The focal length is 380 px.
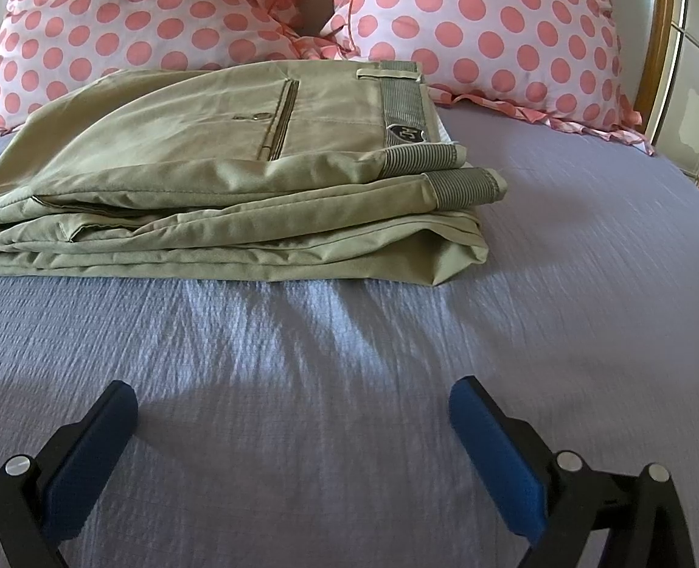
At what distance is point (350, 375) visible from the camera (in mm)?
123

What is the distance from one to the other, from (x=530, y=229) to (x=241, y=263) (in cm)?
15.9

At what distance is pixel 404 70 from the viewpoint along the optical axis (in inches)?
10.47

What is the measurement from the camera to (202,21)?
0.997ft

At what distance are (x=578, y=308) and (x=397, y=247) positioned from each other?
9.5 cm

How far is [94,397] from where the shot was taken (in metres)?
0.102

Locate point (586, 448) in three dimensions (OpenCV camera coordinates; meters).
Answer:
(0.089, 0.059, 0.107)

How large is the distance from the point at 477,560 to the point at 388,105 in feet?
0.846

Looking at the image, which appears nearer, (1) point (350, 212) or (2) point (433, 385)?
(2) point (433, 385)

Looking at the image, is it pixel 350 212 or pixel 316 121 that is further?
pixel 316 121

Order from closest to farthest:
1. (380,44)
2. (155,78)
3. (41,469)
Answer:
(41,469), (155,78), (380,44)

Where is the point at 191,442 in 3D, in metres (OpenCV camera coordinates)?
(-0.046, 0.048, 0.099)

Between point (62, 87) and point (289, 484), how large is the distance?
44.2 cm

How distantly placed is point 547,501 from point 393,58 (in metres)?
0.378

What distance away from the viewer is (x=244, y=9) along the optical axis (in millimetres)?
332

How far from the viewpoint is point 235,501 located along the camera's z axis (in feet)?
0.291

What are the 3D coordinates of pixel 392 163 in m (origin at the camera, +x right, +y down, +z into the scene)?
(0.019, -0.050, 0.150)

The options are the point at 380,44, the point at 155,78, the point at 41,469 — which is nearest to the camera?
the point at 41,469

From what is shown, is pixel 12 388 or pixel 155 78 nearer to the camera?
pixel 12 388

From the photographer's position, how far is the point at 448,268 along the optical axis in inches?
6.19

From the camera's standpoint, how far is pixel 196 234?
133mm

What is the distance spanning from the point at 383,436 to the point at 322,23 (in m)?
0.506

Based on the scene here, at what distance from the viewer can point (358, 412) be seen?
0.113 meters
